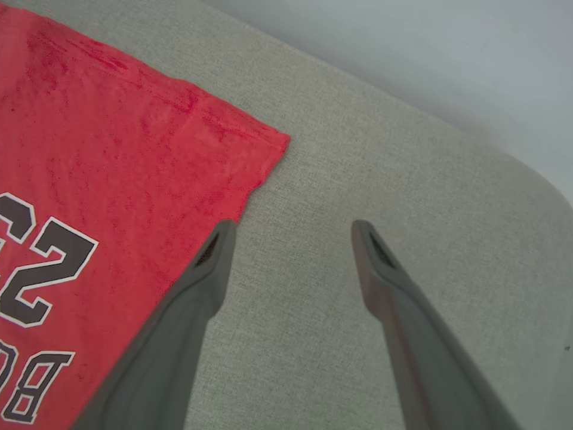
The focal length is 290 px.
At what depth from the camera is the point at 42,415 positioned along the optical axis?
0.708 ft

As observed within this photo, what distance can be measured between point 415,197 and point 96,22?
1.113 ft

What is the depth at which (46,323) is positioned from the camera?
0.220m

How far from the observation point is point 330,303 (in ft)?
0.815

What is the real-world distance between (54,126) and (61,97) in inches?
1.07

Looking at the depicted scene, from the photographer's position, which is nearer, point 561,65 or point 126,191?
point 126,191

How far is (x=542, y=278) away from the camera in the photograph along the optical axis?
0.947 feet

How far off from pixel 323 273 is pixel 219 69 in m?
0.209

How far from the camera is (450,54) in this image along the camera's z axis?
36.5 centimetres

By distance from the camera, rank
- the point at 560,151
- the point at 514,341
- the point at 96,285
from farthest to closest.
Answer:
the point at 560,151 > the point at 514,341 > the point at 96,285

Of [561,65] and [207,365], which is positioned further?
[561,65]

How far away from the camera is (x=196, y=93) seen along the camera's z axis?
0.846 feet

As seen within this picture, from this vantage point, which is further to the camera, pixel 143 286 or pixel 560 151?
pixel 560 151

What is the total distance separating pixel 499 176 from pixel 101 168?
1.248 ft

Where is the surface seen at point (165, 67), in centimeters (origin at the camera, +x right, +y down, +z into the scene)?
(-11.0, -13.4, 26.2)

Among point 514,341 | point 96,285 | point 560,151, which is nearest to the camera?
point 96,285

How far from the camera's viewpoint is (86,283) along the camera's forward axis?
0.739 ft

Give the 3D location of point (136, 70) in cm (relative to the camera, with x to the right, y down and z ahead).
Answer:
(-13.3, -12.9, 25.6)

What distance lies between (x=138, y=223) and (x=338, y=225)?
16.6 centimetres

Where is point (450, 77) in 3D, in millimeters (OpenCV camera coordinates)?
(228, -191, 397)

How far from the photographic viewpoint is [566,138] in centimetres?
40.4

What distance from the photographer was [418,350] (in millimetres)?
64

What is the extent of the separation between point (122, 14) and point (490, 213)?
406mm
